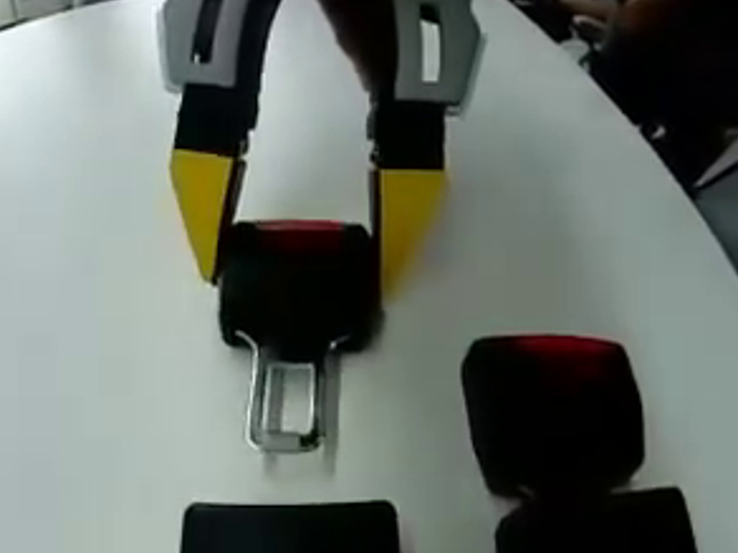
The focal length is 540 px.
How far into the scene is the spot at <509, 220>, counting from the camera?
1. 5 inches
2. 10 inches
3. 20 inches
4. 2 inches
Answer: 2
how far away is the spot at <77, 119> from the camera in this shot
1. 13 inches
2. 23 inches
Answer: 1
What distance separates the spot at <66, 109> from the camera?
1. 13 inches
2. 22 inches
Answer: 1
